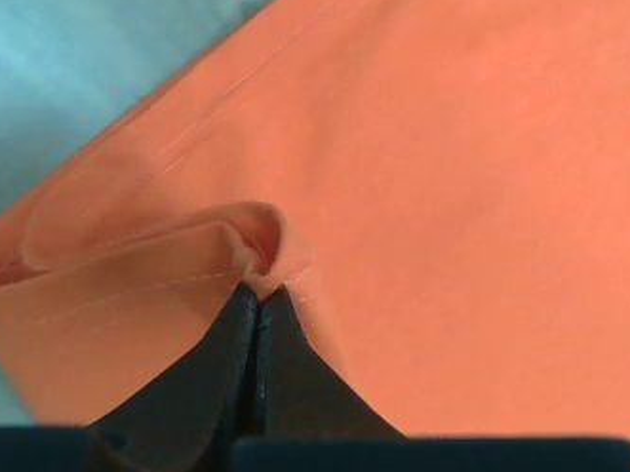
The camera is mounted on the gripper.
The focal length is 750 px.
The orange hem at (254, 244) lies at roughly 17.0 cm from the camera.
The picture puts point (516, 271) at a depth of 25.6 cm.
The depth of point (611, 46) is 26.1 cm.
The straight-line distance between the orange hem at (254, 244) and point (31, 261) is 6.2 cm.
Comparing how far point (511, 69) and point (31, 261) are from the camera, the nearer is point (31, 261).
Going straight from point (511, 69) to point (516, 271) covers 6.8 cm.
